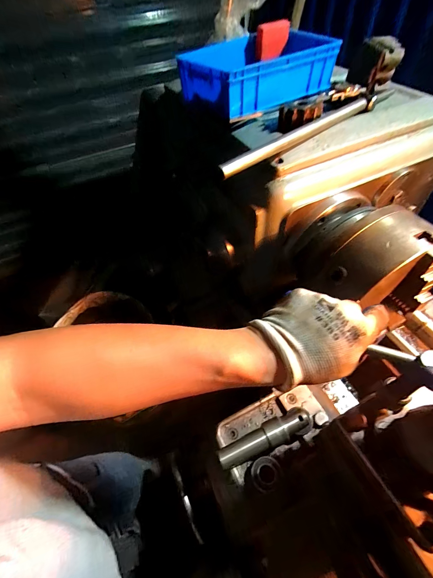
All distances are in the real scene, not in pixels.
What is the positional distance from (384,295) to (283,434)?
0.285m

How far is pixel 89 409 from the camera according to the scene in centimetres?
22.8

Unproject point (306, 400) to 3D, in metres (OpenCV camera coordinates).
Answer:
(0.173, 0.214, 0.508)

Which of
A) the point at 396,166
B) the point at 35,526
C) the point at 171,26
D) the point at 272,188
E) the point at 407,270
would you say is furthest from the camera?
the point at 171,26

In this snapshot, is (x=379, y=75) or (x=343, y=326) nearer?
(x=343, y=326)

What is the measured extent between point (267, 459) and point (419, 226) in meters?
0.446

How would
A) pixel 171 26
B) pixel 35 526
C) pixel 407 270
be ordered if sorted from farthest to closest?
pixel 171 26
pixel 407 270
pixel 35 526

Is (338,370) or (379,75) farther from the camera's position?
(379,75)

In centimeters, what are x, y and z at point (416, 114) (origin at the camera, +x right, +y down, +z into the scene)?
(38.9, -33.9, 51.2)

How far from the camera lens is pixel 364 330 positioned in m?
0.236

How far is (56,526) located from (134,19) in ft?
5.790

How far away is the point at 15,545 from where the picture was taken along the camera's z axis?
0.203 m

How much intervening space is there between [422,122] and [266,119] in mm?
298

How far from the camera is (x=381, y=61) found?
0.510 meters

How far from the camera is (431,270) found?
1.246ft

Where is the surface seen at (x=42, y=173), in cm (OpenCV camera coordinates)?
(-100.0, -66.3, 151.7)

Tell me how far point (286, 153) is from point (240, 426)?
1.630ft

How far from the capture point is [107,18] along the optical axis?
3.879ft

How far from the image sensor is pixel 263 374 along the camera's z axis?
0.797 feet

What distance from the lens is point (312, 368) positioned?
24.1 cm

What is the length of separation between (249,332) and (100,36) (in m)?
1.690

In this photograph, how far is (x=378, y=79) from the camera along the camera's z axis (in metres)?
0.537

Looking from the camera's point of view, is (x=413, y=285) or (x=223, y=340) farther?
(x=413, y=285)
